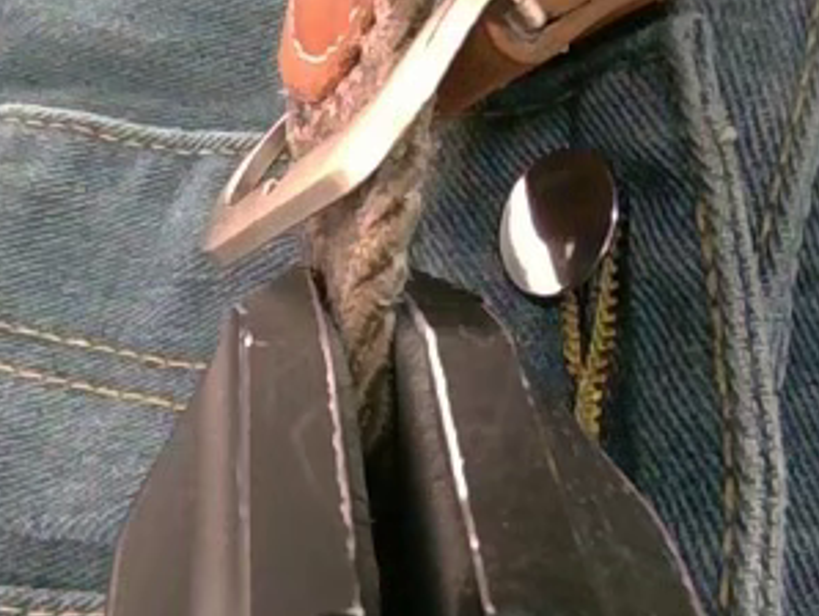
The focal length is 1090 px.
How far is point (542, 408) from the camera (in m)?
0.07
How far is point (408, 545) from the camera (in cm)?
7.1
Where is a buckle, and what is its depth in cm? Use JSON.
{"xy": [416, 83], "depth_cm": 8.6}
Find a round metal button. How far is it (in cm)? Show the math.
Pixel: (556, 224)
Endpoints: (557, 149), (557, 298)
Span in pixels = 298 − 149 = 149 px
Actual span ≈ 1.7 cm
Depth = focal length × actual span ÷ span in pixels = 1090 × 1.7 ÷ 149 = 12.4 cm
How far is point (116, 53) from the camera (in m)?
0.17
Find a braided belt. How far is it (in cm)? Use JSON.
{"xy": [375, 224], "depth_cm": 8.4}
